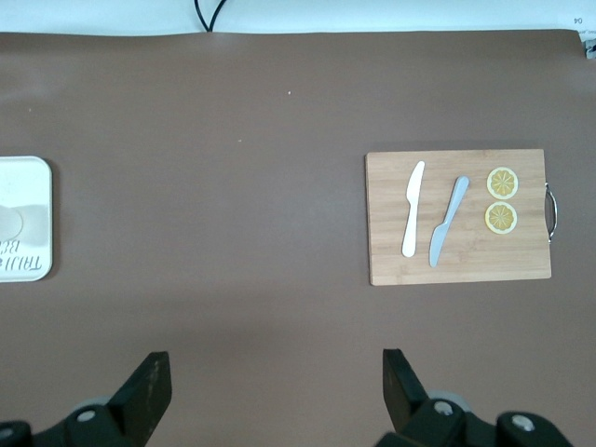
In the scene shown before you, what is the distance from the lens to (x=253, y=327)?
0.639 m

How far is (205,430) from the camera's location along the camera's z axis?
2.057ft

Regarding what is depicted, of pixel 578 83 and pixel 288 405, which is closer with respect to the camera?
pixel 288 405

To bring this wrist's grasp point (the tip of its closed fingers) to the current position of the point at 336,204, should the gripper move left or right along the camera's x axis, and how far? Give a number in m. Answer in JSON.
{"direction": "right", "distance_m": 0.077}

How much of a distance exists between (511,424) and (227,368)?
0.605m

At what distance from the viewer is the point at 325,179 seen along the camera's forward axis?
0.655 m

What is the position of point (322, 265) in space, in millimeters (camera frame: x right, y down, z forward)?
(40, 73, 648)

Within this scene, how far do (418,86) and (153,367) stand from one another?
67.7 cm

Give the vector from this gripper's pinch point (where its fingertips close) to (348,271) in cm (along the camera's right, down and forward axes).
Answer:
(9.8, 2.4, 48.5)

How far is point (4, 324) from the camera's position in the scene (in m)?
0.627

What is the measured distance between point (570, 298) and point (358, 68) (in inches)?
22.71

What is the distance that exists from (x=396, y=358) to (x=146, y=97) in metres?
0.670

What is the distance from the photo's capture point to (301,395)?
635mm

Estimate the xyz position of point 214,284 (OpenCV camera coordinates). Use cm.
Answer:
(-15.2, 10.6, 64.1)

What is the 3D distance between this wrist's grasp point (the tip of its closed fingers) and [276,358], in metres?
0.507

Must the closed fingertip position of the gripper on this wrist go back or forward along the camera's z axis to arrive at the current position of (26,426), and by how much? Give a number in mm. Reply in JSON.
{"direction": "back", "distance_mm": 65}

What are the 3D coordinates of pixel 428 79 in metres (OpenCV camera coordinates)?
(0.240, -0.272, 0.669)

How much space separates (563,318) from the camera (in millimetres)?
653

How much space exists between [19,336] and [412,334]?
2.278 feet

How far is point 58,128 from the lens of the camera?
0.646 m

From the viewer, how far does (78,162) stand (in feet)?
2.114

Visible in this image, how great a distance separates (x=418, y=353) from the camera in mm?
644

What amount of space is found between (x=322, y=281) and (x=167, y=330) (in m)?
0.288
